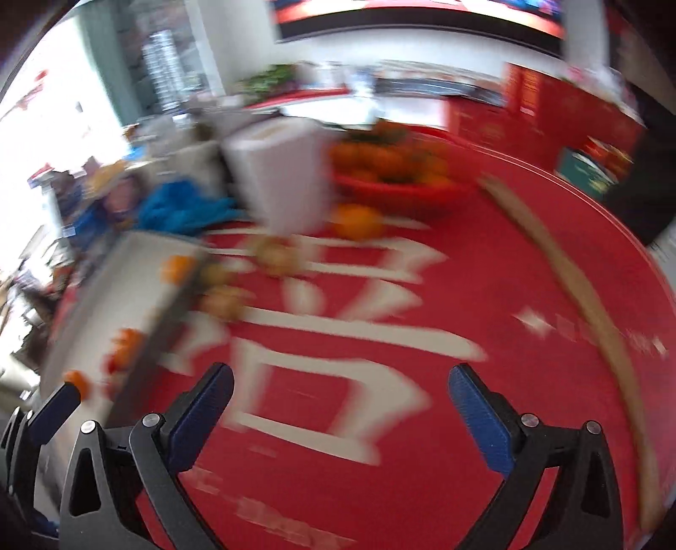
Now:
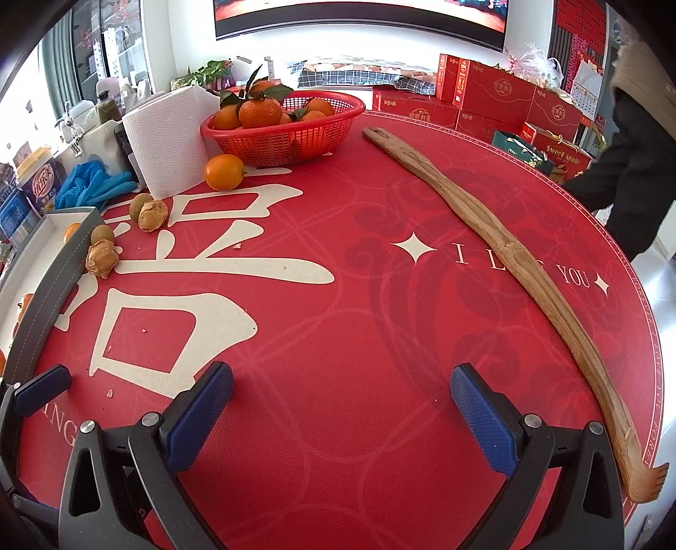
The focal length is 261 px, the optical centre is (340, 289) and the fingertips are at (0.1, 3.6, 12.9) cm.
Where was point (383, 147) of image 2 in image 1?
[499, 201]
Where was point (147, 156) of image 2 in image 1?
[269, 194]
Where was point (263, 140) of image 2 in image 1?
[399, 197]
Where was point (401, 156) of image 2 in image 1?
[516, 216]
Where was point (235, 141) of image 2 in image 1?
[369, 192]
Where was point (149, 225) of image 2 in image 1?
[280, 272]
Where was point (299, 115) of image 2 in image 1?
[422, 161]
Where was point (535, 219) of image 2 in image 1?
[620, 287]
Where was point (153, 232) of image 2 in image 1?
[280, 278]
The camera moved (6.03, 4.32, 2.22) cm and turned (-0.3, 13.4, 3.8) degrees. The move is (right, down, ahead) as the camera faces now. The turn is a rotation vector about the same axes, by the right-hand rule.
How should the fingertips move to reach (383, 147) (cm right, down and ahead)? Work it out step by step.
Match in image 1: (499, 201)
Lens distortion: noticeable, but triangulation still works here
With the camera's turn undone = (499, 201) rotated by (0.3, -13.4, -3.8) degrees = (419, 201)
Disparity in y = 201 − 147 = 54 px
Pixels from centre = 201 − 289 = -88 px
Depth = (focal length × move down − pixels from centre × move ahead) ÷ disparity = (261 × 4.32 − (-88) × 2.22) ÷ 54 = (1127.52 − (-195.36)) ÷ 54 = 1322.88 ÷ 54 = 24.5 cm
Right of the camera ≈ 4.5 cm
Down from the camera ≈ -15.1 cm
Offset = (right, down, depth) − fingertips = (4.5, -15.1, 24.5) − (0.1, 3.6, 12.9) = (4.4, -18.7, 11.6) cm
Is that point where the fingertips would close? no
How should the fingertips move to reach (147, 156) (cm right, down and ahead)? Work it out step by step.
Match in image 1: (269, 194)
Lens distortion: too large to triangulate
Depth ≈ 16.8 cm
Right of the camera ≈ -17.9 cm
Down from the camera ≈ -12.3 cm
Offset = (right, down, depth) − fingertips = (-17.9, -12.3, 16.8) − (0.1, 3.6, 12.9) = (-18.0, -15.9, 3.9) cm
Is that point where the fingertips would close? no
